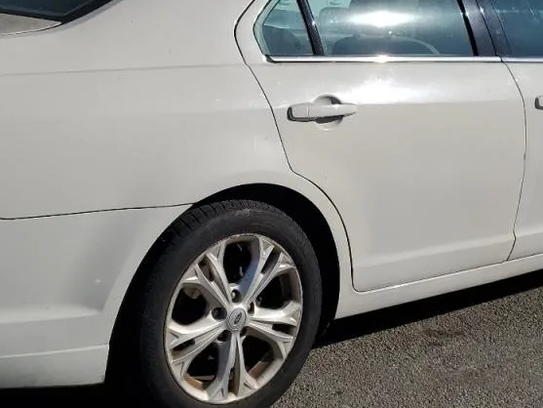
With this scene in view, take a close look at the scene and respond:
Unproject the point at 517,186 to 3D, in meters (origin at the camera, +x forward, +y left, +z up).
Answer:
(4.21, -0.95, 0.07)

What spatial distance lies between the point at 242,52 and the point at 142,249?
741 millimetres

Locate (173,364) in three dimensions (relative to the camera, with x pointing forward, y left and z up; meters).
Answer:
(3.32, 0.30, -0.49)

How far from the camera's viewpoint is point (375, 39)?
153 inches

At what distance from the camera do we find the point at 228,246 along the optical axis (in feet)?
11.2

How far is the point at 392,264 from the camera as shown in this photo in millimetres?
3891

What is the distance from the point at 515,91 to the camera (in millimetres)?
4168

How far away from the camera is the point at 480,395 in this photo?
385 cm

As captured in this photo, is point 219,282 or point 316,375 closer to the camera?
point 219,282

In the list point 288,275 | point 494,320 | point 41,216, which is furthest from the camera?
point 494,320

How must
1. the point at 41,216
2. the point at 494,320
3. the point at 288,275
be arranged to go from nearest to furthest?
the point at 41,216
the point at 288,275
the point at 494,320

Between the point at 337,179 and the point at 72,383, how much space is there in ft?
3.56

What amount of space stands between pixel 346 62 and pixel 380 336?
1246mm

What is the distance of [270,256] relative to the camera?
348cm

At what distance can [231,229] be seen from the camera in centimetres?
333

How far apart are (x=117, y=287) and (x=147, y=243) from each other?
15 cm

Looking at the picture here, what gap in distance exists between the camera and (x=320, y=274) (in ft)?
12.0

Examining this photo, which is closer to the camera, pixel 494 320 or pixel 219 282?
pixel 219 282

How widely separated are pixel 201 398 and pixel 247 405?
18 cm

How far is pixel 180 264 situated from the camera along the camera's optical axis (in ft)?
10.7

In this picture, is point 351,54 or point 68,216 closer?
point 68,216

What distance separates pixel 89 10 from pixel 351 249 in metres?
1.20

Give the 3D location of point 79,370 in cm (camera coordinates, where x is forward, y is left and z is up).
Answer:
(320, 56, -49)
